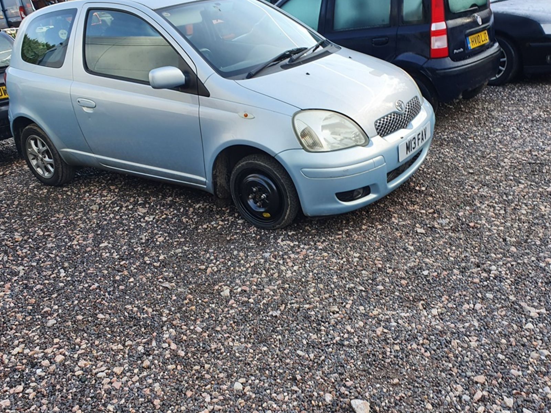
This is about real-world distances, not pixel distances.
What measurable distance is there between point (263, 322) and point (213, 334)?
0.93 feet

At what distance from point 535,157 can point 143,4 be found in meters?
3.64

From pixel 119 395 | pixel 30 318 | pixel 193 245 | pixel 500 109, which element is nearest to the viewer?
pixel 119 395

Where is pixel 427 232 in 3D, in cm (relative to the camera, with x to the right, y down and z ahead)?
(107, 18, 364)

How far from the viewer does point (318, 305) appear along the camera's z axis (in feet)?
9.87

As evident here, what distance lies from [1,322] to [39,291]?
33cm

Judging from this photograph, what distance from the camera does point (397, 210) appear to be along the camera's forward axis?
3958 millimetres

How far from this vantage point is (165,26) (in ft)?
12.5

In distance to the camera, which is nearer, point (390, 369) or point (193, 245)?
point (390, 369)

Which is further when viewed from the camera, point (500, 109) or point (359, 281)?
point (500, 109)

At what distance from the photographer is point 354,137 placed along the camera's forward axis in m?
3.49

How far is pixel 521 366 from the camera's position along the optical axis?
245 cm

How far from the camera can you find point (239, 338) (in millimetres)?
2810

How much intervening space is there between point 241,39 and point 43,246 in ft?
7.17

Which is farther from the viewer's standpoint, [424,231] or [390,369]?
[424,231]

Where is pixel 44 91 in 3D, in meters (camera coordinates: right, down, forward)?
(-1.98, -0.99, 4.48)

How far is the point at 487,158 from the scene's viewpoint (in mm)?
4820

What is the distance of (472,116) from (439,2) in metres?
1.45

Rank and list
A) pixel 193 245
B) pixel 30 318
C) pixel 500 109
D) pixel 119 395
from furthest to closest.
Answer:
pixel 500 109 > pixel 193 245 > pixel 30 318 > pixel 119 395

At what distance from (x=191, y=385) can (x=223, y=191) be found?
1748 mm

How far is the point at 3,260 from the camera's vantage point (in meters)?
3.81

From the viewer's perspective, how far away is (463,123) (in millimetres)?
5780

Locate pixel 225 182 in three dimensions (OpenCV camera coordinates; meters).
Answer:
(-0.37, -0.18, 3.93)
